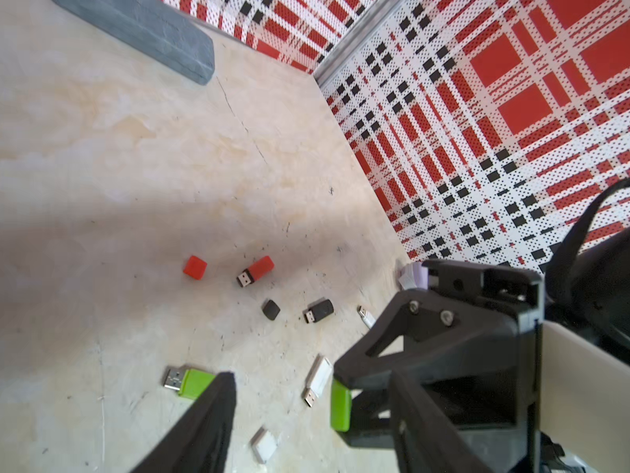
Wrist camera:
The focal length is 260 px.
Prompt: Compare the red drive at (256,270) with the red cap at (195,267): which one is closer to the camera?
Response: the red cap

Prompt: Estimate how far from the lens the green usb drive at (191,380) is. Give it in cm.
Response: approx. 21.0 cm

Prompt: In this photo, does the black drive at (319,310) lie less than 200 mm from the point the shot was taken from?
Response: no

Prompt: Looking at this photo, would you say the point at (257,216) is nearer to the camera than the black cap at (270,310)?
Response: no

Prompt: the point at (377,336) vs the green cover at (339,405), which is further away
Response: the point at (377,336)

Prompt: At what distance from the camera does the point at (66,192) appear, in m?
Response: approx. 0.204 m

